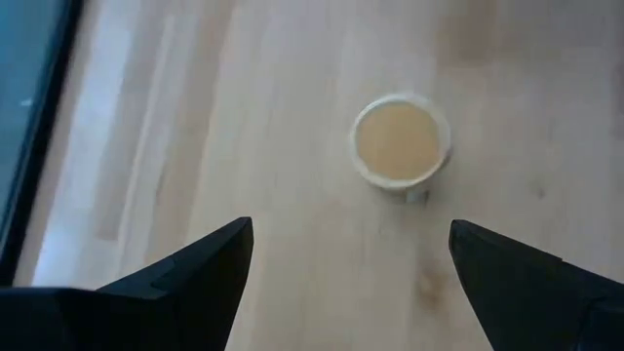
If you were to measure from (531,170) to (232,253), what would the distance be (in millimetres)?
272

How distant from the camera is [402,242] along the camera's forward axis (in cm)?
28.1

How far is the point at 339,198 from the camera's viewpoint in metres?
0.302

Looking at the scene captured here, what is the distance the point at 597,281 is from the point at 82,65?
545mm

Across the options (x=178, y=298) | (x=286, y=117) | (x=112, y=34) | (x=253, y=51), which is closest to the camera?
(x=178, y=298)

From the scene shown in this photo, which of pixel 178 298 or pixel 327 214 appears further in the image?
pixel 327 214

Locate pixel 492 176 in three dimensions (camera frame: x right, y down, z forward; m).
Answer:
(0.153, -0.002, 0.270)

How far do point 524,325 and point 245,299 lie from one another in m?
0.279

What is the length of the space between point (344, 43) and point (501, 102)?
160 millimetres

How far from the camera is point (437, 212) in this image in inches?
10.91

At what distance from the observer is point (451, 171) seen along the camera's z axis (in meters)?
0.279

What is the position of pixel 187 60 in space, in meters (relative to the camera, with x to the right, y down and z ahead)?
(-0.152, -0.141, 0.376)

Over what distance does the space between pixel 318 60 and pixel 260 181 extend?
5.51 inches

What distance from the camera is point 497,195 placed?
26.7 centimetres

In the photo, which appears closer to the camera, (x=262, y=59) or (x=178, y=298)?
(x=178, y=298)

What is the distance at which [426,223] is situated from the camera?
278 millimetres

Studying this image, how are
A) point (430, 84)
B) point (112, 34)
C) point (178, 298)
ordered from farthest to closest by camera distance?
point (112, 34), point (430, 84), point (178, 298)

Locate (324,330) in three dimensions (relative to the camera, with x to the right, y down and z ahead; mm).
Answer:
(8, 138, 287)

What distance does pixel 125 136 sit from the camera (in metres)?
0.383

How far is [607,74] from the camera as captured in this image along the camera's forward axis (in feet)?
0.850

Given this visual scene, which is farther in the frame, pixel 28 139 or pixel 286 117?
pixel 28 139

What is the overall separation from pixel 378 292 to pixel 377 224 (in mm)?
60

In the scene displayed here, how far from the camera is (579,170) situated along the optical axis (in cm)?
25.4
